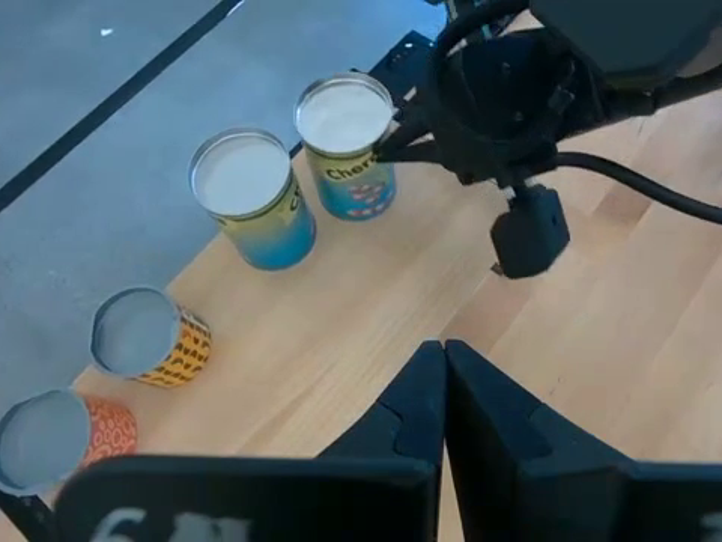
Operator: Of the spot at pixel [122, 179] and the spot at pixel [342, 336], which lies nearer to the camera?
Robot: The spot at pixel [342, 336].
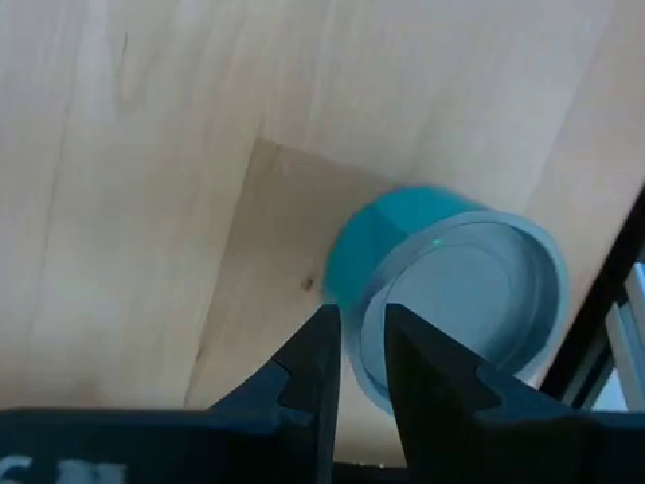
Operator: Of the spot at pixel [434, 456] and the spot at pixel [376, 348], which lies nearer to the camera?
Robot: The spot at pixel [434, 456].
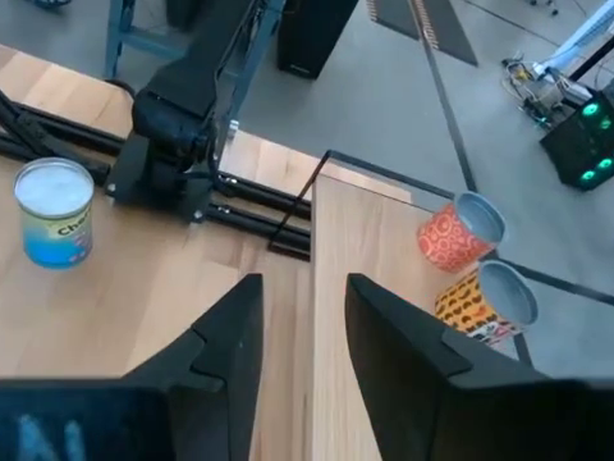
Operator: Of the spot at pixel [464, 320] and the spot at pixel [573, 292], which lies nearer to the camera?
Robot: The spot at pixel [464, 320].
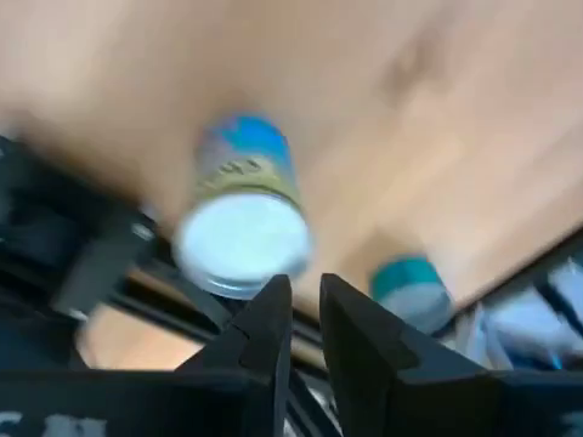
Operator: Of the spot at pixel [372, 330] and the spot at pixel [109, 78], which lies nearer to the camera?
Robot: The spot at pixel [372, 330].
